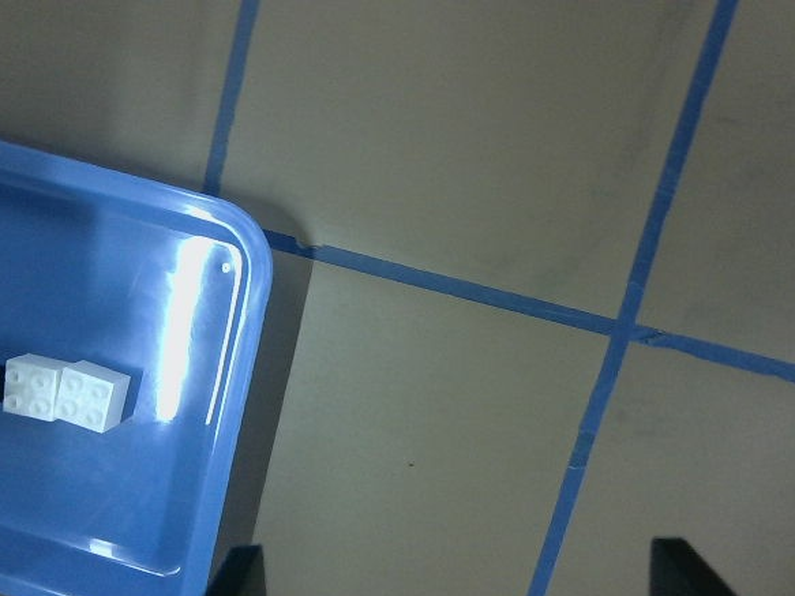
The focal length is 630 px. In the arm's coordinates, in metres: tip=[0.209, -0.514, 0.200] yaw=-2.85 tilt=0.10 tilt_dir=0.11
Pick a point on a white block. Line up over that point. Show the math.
White block: pixel (93, 392)
Where the gripper would land: (465, 393)
Gap right in the image ≈ -0.212 m
Gap up in the image ≈ 0.005 m
Image right, in the arm's axes = (cos(yaw), sin(yaw)) = (cos(-2.85), sin(-2.85)) = (-0.958, -0.287)
Image up, in the arm's axes = (-sin(yaw), cos(yaw)) = (0.287, -0.958)
Move = gap right × image right + gap up × image up = -0.212 × (-0.958, -0.287) + 0.005 × (0.287, -0.958) = (0.205, 0.056) m
Goal = tip + move = (0.209, -0.514) + (0.205, 0.056) = (0.414, -0.458) m
Length of the move = √(0.205² + 0.056²) = 0.213 m
Lined up to begin with (within 0.02 m)? 0.213 ≥ 0.02, so no
